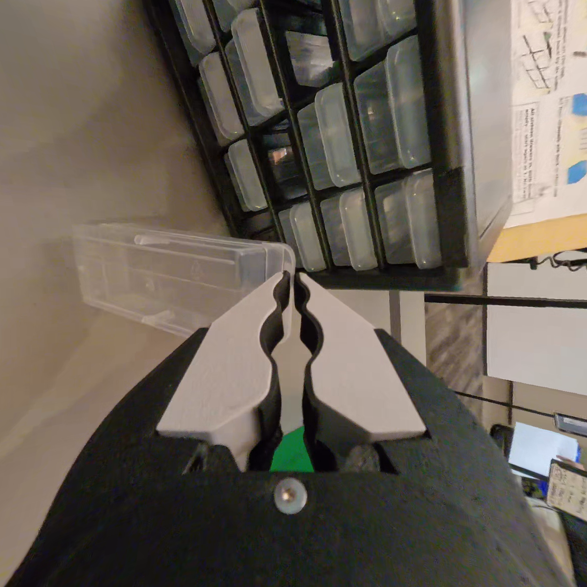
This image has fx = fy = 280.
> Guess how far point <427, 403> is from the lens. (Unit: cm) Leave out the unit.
6.9
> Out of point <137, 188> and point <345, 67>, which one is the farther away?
point <137, 188>
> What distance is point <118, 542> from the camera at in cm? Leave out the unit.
4.2
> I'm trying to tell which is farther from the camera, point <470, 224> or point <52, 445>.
point <52, 445>
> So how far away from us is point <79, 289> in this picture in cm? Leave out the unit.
20.4
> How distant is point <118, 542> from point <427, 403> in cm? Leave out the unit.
6.8
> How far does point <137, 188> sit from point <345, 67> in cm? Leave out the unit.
17.6
